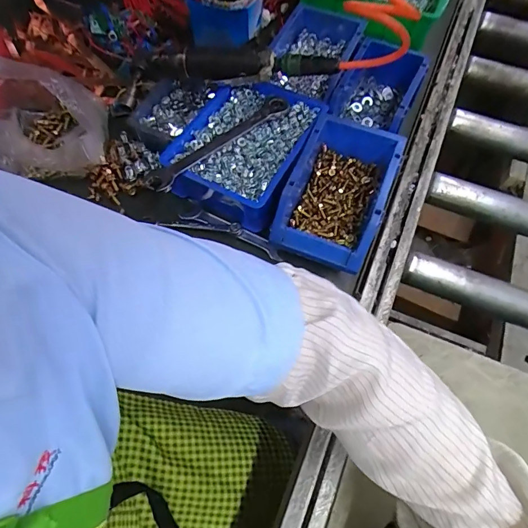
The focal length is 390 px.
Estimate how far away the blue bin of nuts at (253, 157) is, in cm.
52.9
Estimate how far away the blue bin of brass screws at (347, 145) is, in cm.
49.7
